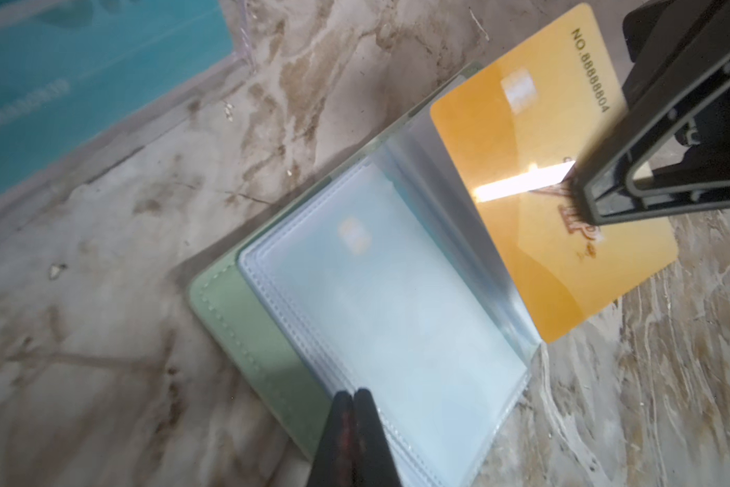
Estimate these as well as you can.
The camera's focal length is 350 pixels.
Question: The open card holder @ 236,318: which way does the golden yellow card @ 556,210 have to move to get there, right or left?
Answer: Left.

Question: Gripper should back off from the golden yellow card @ 556,210. Down or up in the image?
Answer: Down.

Question: Image-space vertical direction needed to move the open card holder @ 236,318 onto the golden yellow card @ 556,210: up or down?
Answer: Up.

